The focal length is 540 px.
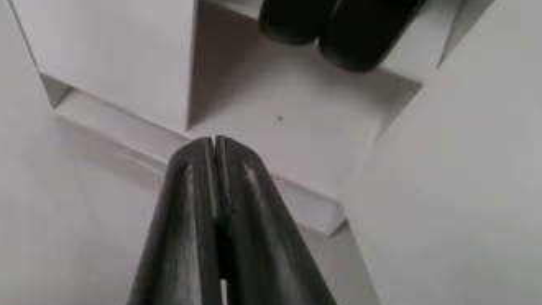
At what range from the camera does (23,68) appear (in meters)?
1.053

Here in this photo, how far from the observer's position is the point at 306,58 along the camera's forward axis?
960 millimetres

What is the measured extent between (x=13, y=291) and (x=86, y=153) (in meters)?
0.289

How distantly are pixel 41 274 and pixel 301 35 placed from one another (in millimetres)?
610

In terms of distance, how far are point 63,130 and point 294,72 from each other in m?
0.456

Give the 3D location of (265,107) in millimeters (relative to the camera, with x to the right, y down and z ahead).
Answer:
(-14, -76, 917)

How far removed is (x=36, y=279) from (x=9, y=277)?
0.051 meters

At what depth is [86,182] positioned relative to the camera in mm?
970

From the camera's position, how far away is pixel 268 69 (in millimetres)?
948

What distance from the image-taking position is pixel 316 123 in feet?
3.003

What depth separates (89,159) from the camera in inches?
38.93

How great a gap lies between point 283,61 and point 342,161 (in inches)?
8.14

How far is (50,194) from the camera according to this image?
953 mm

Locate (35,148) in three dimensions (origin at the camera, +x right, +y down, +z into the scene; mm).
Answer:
(-459, -10, 983)

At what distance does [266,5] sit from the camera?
2.277 feet

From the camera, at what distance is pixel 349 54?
68.8 cm

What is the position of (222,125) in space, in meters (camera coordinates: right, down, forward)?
(-0.084, -0.045, 0.891)

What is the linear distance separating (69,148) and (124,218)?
0.593 ft
